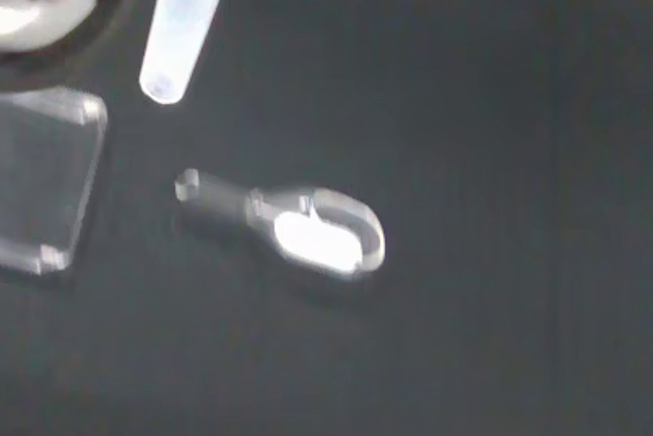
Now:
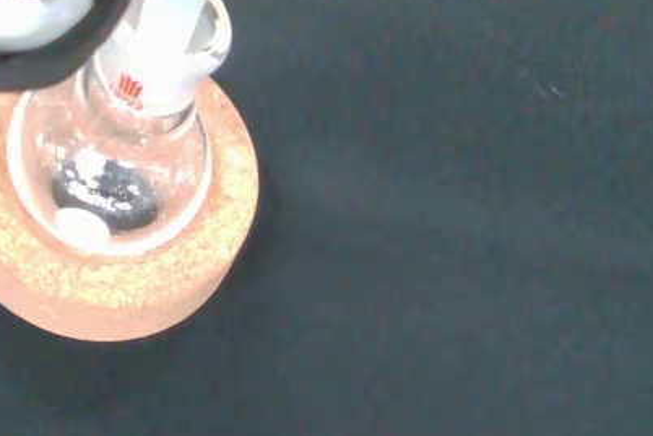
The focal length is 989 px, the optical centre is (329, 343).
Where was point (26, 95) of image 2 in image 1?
out of view
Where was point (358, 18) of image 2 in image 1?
[221, 427]
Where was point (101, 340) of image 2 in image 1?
out of view
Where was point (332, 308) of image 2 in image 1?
out of view
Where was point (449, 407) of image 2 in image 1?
out of view
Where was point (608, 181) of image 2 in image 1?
out of view
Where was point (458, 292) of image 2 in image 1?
out of view
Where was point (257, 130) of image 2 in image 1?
out of view
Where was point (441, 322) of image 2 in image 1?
out of view
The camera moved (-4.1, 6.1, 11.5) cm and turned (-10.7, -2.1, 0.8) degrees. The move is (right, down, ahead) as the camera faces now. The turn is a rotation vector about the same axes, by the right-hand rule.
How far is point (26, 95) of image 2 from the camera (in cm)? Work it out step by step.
Match in image 1: out of view, so can't triangulate
Depth: about 24.7 cm
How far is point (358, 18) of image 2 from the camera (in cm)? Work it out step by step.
Match in image 1: (221, 427)
Lens distortion: small
Corrected for the turn = (221, 427) rotated by (10.7, 2.1, -0.8) degrees = (257, 243)
Disparity in y = 243 - 18 = 225 px
Pixels from centre = 243 - 343 = -100 px
Depth = (focal length * move down - pixels from centre * move ahead) / disparity = (989 * 6.1 - (-100) * 11.5) / 225 = (6032.9 - (-1150)) / 225 = 7182.9 / 225 = 31.9 cm
